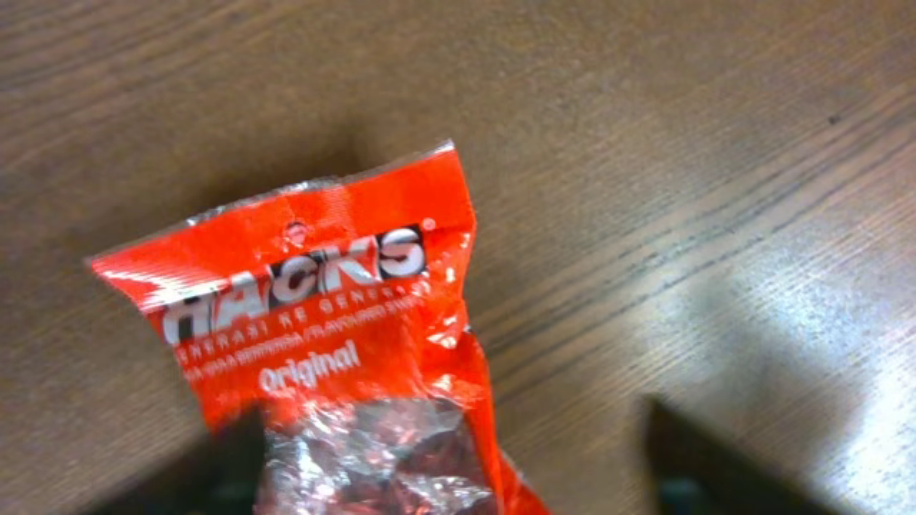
The approach depth from the fingertips to the red snack packet at (296,291) is about 5.0 centimetres.
The lateral move that lines the hand up with the red snack packet at (296,291) is 4.8 centimetres to the left.
In the eye-in-hand camera, the up/down gap between the gripper's aim and the red snack packet at (296,291) is 0.2 centimetres up.
